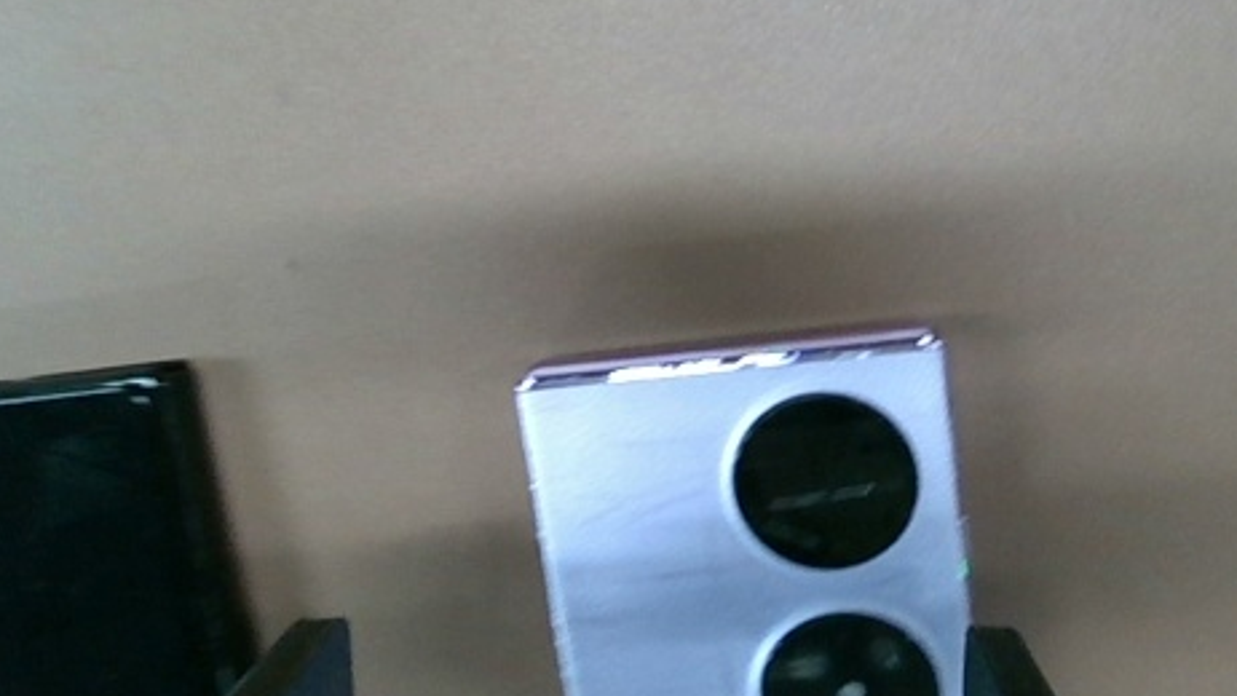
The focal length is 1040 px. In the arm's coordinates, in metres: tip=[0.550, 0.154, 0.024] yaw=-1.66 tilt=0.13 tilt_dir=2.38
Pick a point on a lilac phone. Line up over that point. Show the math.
Lilac phone: at (751, 568)
Spot straight below the gripper: (677, 585)
Offset right in the picture ≈ 0.013 m
Offset up in the picture ≈ 0.003 m
Picture right, in the arm's axes = (cos(yaw), sin(yaw)) = (cos(-1.66), sin(-1.66)) = (-0.089, -0.996)
Picture up, in the arm's axes = (-sin(yaw), cos(yaw)) = (0.996, -0.089)
Move = offset right · picture right + offset up · picture up = 0.013 · (-0.089, -0.996) + 0.003 · (0.996, -0.089) = (0.002, -0.013) m
New position = tip + move = (0.550, 0.154) + (0.002, -0.013) = (0.552, 0.141) m
Length of the move = √(0.002² + (-0.013)²) = 0.013 m
Lined up before moving (within 0.02 m)? 0.013 < 0.02, so yes
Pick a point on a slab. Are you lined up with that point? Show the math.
Slab: at (36, 579)
Spot straight below the gripper: (677, 585)
Offset right in the picture ≈ -0.124 m
Offset up in the picture ≈ -0.003 m
Picture right, in the arm's axes = (cos(yaw), sin(yaw)) = (cos(-1.66), sin(-1.66)) = (-0.089, -0.996)
Picture up, in the arm's axes = (-sin(yaw), cos(yaw)) = (0.996, -0.089)
Move = offset right · picture right + offset up · picture up = -0.124 · (-0.089, -0.996) + (-0.003) · (0.996, -0.089) = (0.008, 0.124) m
New position = tip + move = (0.550, 0.154) + (0.008, 0.124) = (0.558, 0.278) m
Length of the move = √(0.008² + 0.124²) = 0.124 m
Lined up (within 0.02 m)? 0.124 ≥ 0.02, so no
